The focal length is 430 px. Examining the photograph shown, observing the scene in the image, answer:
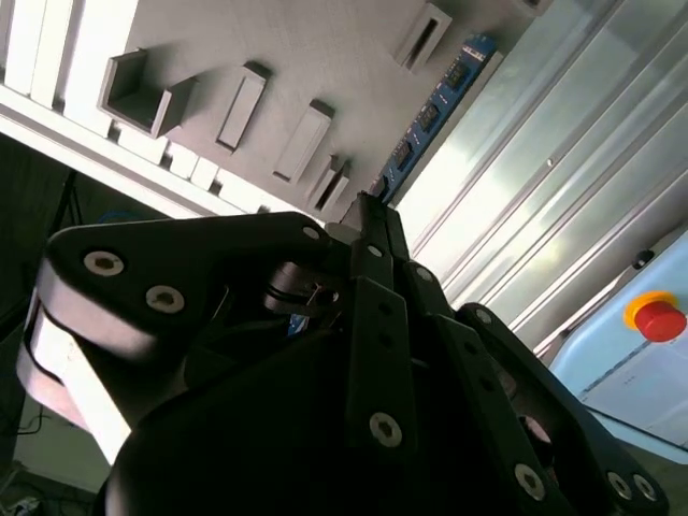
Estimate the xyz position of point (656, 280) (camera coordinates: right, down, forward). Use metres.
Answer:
(0.219, 0.018, 0.294)

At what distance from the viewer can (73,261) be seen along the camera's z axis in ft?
0.24

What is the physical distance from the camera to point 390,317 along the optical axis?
0.10 meters

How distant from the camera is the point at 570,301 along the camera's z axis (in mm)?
358

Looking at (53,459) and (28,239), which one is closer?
(28,239)

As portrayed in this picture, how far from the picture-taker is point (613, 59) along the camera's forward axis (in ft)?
0.86

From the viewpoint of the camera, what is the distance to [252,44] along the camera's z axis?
0.26 m

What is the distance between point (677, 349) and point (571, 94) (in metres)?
0.23

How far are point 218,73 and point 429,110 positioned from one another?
0.543 feet

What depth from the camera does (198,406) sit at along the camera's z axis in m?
0.06

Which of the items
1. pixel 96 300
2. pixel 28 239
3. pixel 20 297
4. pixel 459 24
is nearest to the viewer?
pixel 96 300

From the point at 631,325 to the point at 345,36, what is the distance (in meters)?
0.29

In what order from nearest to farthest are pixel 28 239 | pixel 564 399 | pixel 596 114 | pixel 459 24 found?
pixel 564 399 < pixel 459 24 < pixel 596 114 < pixel 28 239

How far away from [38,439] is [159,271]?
6.945 ft

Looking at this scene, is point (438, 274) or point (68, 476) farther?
point (68, 476)

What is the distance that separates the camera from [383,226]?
0.15m

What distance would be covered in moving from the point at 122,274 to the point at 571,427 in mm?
100

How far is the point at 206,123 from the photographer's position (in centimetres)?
28.9

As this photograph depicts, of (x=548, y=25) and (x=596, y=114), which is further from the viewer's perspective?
(x=596, y=114)

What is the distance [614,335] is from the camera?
12.69 inches

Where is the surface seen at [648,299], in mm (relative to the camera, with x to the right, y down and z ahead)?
(219, 32, 301)

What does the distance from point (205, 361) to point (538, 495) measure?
6.1 cm

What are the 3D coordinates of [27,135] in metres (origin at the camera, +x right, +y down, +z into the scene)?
(-0.229, -0.086, 0.305)
